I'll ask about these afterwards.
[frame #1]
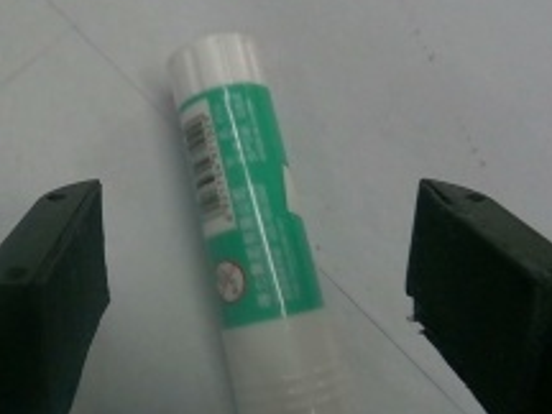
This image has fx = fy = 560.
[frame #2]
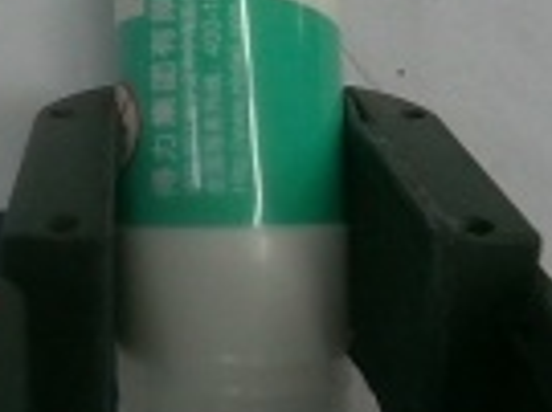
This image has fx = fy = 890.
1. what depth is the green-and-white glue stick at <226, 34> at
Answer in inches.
3.2 in
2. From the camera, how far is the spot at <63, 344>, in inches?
2.8 in
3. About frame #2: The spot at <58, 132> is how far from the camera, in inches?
3.3 in
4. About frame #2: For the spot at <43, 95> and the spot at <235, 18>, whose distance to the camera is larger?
The spot at <43, 95>
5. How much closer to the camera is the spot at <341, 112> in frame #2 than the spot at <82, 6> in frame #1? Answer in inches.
2.8 in
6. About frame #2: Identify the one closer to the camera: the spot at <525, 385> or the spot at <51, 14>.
The spot at <525, 385>
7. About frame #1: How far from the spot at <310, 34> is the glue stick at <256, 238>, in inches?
2.9 in
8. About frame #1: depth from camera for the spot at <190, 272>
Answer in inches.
5.9 in
